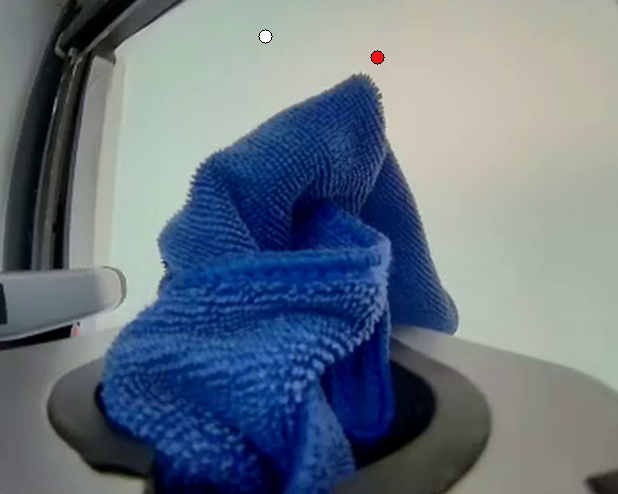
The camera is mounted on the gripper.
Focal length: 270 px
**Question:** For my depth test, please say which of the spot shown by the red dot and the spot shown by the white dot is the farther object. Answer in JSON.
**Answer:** {"answer": "spot shown by the white dot"}

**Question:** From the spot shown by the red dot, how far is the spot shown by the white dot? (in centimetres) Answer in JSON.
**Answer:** {"answer_cm": 13.2}

